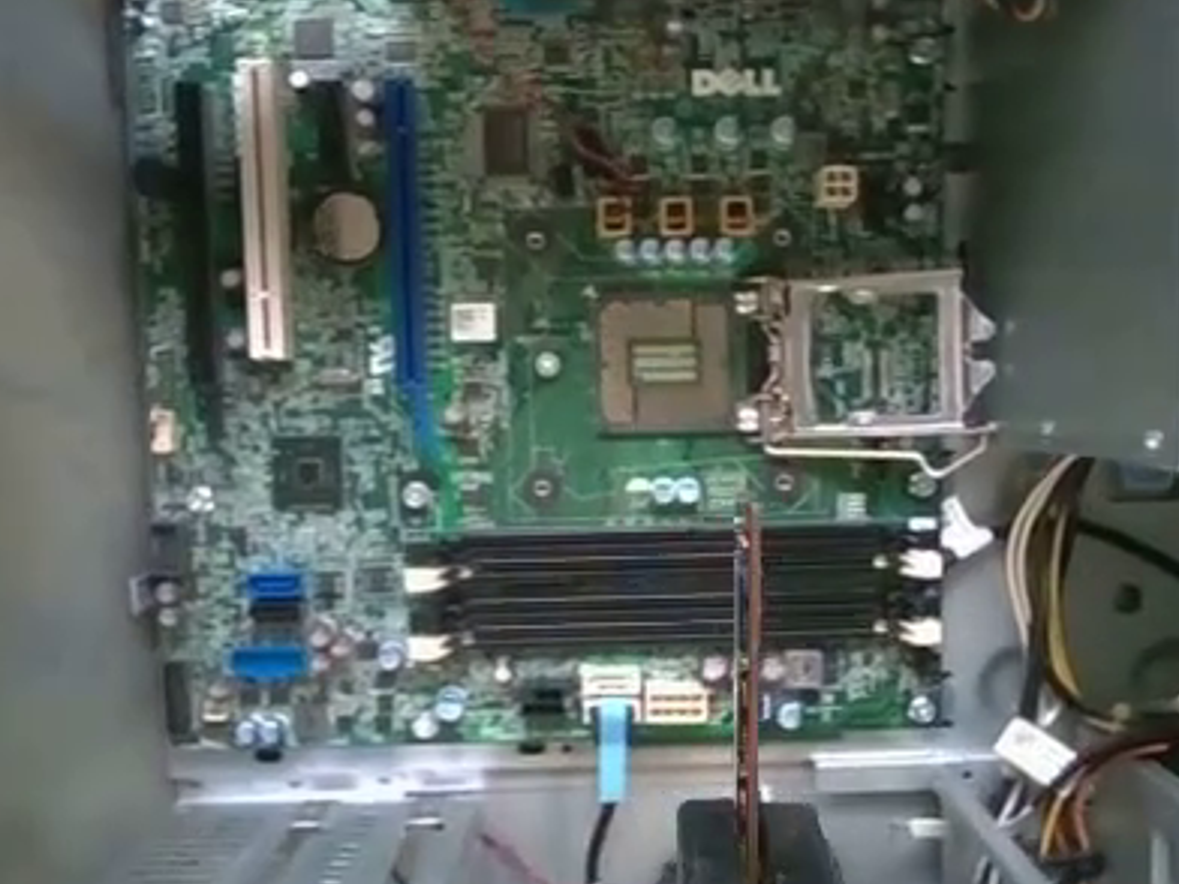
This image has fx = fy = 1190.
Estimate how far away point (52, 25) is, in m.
0.317
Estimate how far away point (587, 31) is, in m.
0.356
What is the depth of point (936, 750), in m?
0.392
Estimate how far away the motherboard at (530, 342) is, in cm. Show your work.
Real size ≈ 24.8 cm
Opposite edges: (146, 351), (973, 333)
Apparent size = √((973 − 146)² + (351 − 333)²) = 827 px
Depth = focal length × real size / apparent size = 1190 × 24.8 / 827 = 35.7 cm
